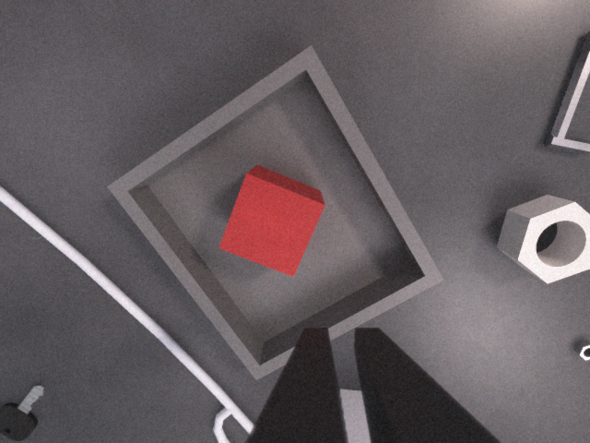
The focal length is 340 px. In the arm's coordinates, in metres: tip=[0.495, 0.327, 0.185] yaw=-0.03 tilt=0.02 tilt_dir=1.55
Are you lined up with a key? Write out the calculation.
Key: pixel (20, 415)
Where the gripper would land: (319, 225)
Error right in the image ≈ -0.199 m
Error up in the image ≈ -0.132 m
Image right, in the arm's axes = (cos(yaw), sin(yaw)) = (cos(-0.03), sin(-0.03)) = (1.000, -0.030)
Image up, in the arm's axes = (-sin(yaw), cos(yaw)) = (0.030, 1.000)
Move = error right × image right + error up × image up = -0.199 × (1.000, -0.030) + (-0.132) × (0.030, 1.000) = (-0.203, -0.126) m
Target = tip + move = (0.495, 0.327) + (-0.203, -0.126) = (0.292, 0.201) m
Distance to move = √((-0.203)² + (-0.126)²) = 0.239 m
Lined up (within 0.02 m)? 0.239 ≥ 0.02, so no
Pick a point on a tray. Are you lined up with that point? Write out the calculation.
Tray: pixel (340, 248)
Where the gripper would land: (319, 225)
Error right in the image ≈ 0.012 m
Error up in the image ≈ -0.014 m
Image right, in the arm's axes = (cos(yaw), sin(yaw)) = (cos(-0.03), sin(-0.03)) = (1.000, -0.030)
Image up, in the arm's axes = (-sin(yaw), cos(yaw)) = (0.030, 1.000)
Move = error right × image right + error up × image up = 0.012 × (1.000, -0.030) + (-0.014) × (0.030, 1.000) = (0.012, -0.014) m
Target = tip + move = (0.495, 0.327) + (0.012, -0.014) = (0.507, 0.313) m
Distance to move = √(0.012² + (-0.014)²) = 0.018 m
Lined up (within 0.02 m)? 0.018 < 0.02, so yes
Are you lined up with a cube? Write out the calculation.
Cube: pixel (273, 220)
Where the gripper would land: (319, 225)
Error right in the image ≈ -0.022 m
Error up in the image ≈ 0.013 m
Image right, in the arm's axes = (cos(yaw), sin(yaw)) = (cos(-0.03), sin(-0.03)) = (1.000, -0.030)
Image up, in the arm's axes = (-sin(yaw), cos(yaw)) = (0.030, 1.000)
Move = error right × image right + error up × image up = -0.022 × (1.000, -0.030) + 0.013 × (0.030, 1.000) = (-0.022, 0.014) m
Target = tip + move = (0.495, 0.327) + (-0.022, 0.014) = (0.473, 0.341) m
Distance to move = √((-0.022)² + 0.014²) = 0.026 m
Lined up (within 0.02 m)? 0.026 ≥ 0.02, so no
